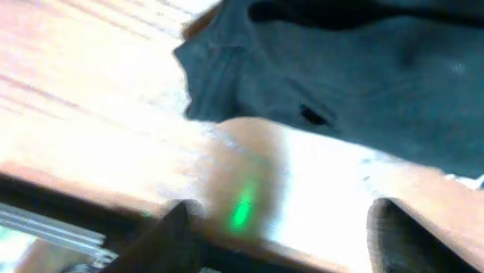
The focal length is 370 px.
Query: to reach the garment near (425,33) the gripper should move how much each direction in its frame
Measure in inches. Answer in JSON. Count left and up and forward as positive.
Result: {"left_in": -1.7, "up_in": 1.5, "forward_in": 1.3}
